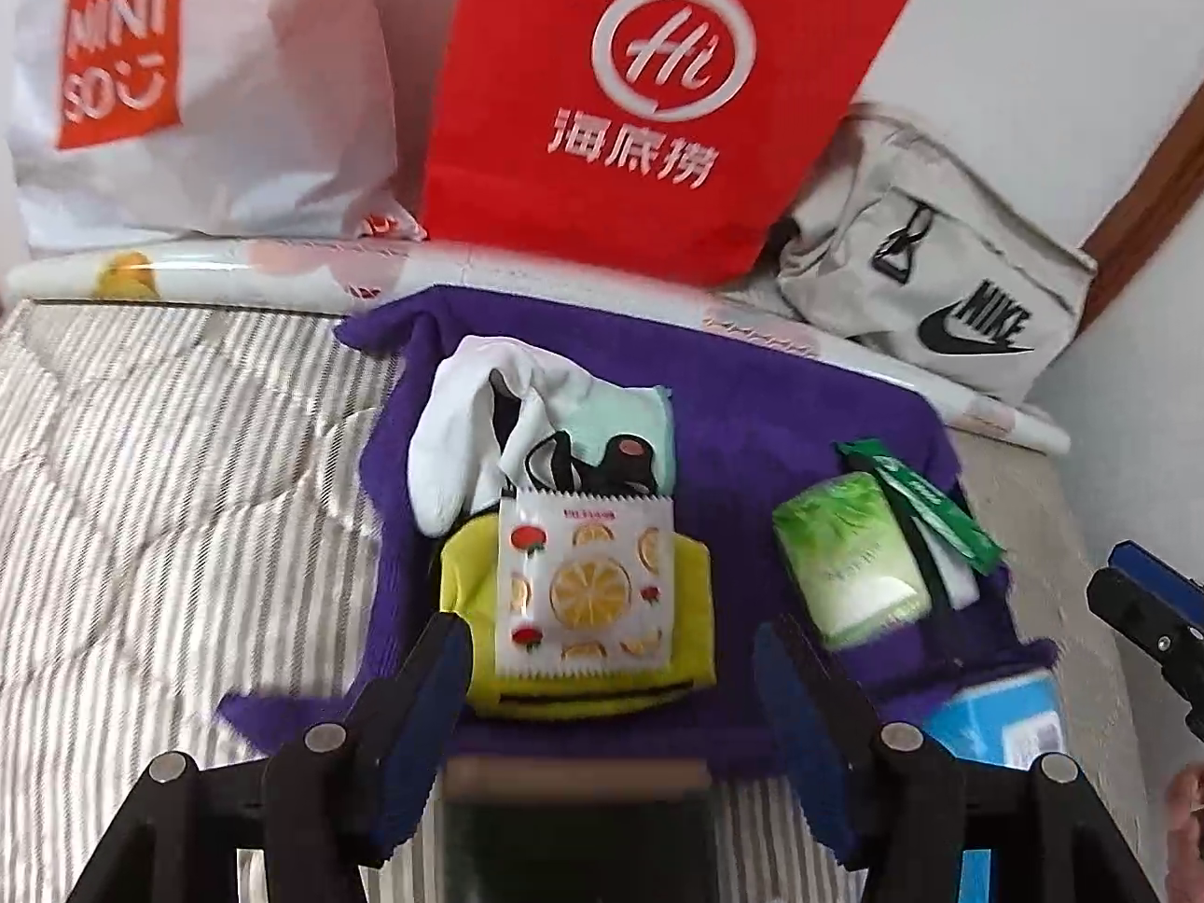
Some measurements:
From the camera's view, relative to the red paper bag located at (667, 30), the yellow pouch is on the left.
Vertical direction in the photo, the red paper bag located at (667, 30) to the fruit-printed packet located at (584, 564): down.
The vertical direction in the picture that takes the purple towel located at (760, 417) to the yellow pouch is down.
Horizontal move in the image needed to bring the purple towel located at (760, 417) to the yellow pouch: left.
Pushing the yellow pouch to the purple towel located at (760, 417) moves it, in depth from the camera, farther
toward the purple towel located at (760, 417), the camera-relative depth direction for the fruit-printed packet: farther
